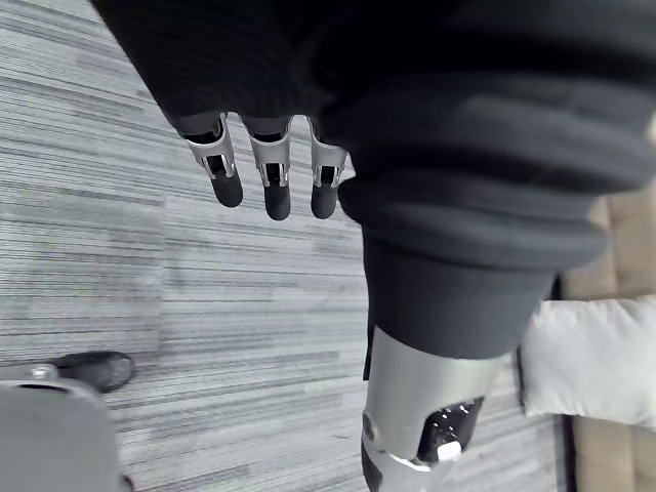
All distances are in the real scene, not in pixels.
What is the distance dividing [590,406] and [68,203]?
144.6cm

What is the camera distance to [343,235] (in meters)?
0.79

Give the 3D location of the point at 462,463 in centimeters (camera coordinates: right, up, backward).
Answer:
(37.0, -61.1, -91.2)

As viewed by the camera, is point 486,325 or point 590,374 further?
point 590,374

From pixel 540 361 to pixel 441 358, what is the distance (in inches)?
47.13

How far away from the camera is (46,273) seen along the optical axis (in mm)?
472

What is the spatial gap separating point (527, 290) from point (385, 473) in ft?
0.21

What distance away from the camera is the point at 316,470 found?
667 mm

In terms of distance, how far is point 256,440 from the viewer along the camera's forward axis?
1.992 ft

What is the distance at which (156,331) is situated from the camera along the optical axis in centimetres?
53.8

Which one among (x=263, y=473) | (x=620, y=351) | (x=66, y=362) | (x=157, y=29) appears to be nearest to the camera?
(x=157, y=29)

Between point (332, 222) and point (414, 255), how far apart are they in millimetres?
719

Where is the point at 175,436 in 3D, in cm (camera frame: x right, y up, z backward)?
(-27.8, -31.2, -53.6)

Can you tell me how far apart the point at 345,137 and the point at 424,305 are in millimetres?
39

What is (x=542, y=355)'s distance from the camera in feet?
3.34

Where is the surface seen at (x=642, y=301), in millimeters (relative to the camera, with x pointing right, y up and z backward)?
(961, -146, -971)

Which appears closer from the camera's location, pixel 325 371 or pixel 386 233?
pixel 386 233

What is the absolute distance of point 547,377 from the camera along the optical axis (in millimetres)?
1020

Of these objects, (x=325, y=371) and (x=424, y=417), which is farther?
(x=325, y=371)

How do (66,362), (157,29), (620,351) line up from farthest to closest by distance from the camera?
(620,351) > (66,362) > (157,29)

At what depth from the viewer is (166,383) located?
538 mm

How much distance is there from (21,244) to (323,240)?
20.75 inches

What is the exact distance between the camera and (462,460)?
2.998 feet
